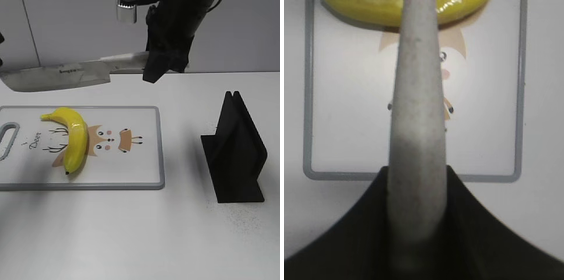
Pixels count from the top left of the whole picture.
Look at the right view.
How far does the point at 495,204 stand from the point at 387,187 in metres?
0.238

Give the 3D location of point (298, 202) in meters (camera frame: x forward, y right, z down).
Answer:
(0.285, -0.124, 0.061)

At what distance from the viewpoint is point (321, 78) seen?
0.276 m

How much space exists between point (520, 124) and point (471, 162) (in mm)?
65

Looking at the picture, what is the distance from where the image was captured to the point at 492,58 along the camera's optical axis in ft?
0.959

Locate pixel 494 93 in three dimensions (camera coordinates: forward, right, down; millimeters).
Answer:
(295, 72, -48)

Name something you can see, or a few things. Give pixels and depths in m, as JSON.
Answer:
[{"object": "banana", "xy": [372, 14], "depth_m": 0.250}, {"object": "pale handle", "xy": [415, 111], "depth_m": 0.077}]

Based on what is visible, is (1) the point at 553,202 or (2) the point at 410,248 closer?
(2) the point at 410,248

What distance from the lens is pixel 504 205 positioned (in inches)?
12.16

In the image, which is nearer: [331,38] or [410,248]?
[410,248]

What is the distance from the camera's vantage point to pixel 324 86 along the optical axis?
10.92 inches

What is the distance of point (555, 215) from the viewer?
315 mm

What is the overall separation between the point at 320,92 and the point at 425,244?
9.24 inches

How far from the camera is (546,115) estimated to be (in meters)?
0.306

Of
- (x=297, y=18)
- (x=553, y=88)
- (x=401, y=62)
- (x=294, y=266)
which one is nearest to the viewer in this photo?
(x=294, y=266)

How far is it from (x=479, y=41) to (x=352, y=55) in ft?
0.423

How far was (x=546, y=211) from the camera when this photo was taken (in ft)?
1.030

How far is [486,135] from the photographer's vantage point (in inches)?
11.70
